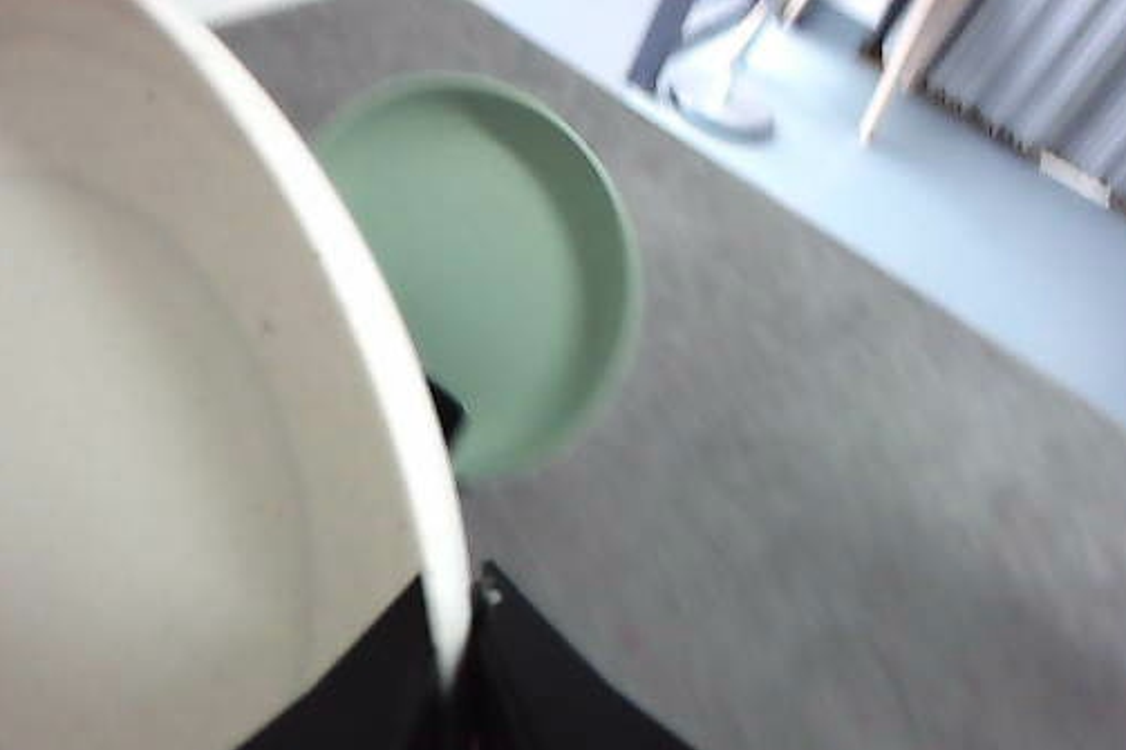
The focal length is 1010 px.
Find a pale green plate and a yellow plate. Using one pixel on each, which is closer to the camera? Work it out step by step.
Pale green plate: pixel (500, 267), depth ≈ 49.7 cm
Yellow plate: pixel (43, 417), depth ≈ 18.5 cm
Compare the depths: 18.5 < 49.7
Closer: yellow plate
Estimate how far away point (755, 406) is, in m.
0.658
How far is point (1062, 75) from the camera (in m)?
2.771
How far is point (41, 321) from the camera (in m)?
0.181
